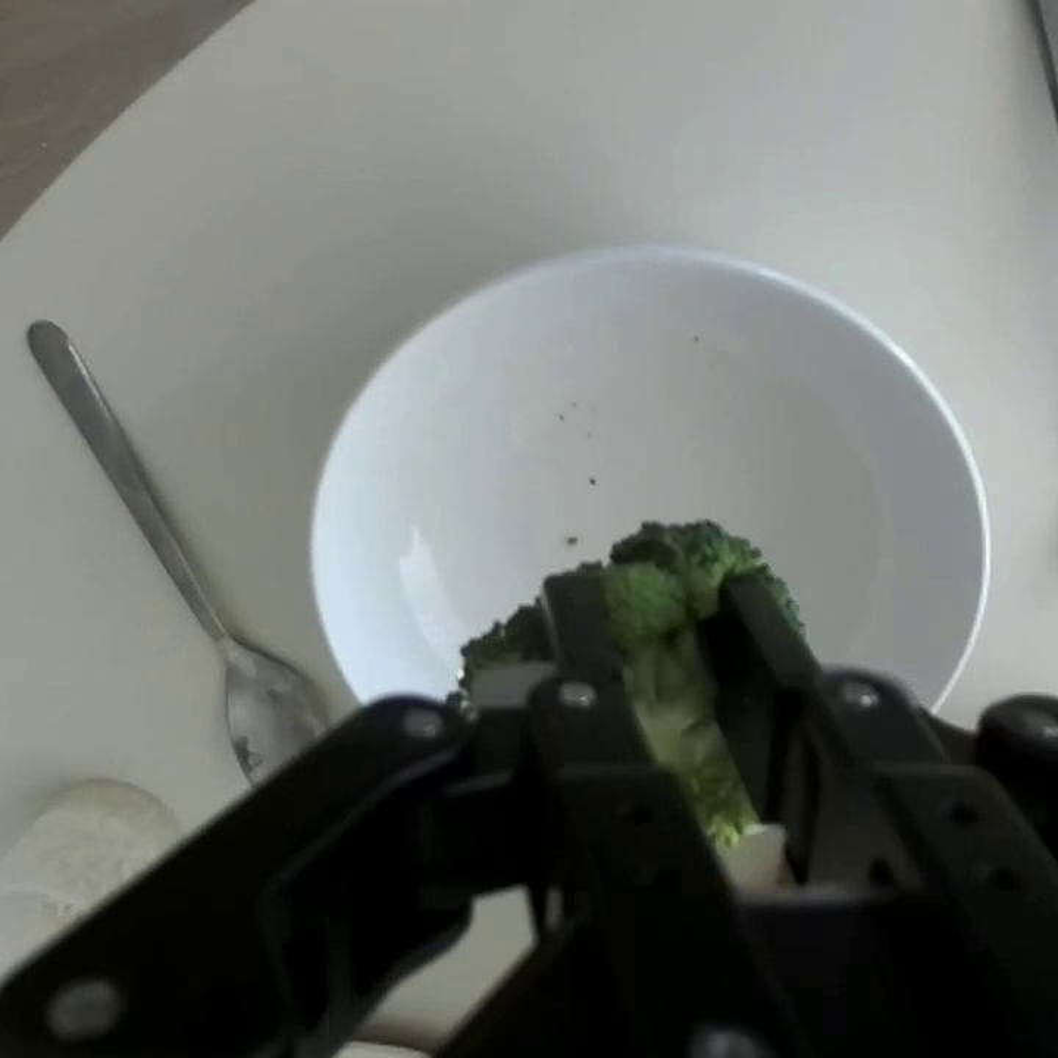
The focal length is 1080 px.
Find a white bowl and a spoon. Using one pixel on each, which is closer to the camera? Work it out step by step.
White bowl: pixel (645, 384), depth ≈ 32.1 cm
Spoon: pixel (274, 714), depth ≈ 38.6 cm
Compare the depths: 32.1 < 38.6
Answer: white bowl
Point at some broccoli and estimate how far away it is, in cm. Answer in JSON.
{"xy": [664, 570], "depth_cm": 17.2}
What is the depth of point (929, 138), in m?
0.286
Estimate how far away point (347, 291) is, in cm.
32.6
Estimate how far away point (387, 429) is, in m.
0.305
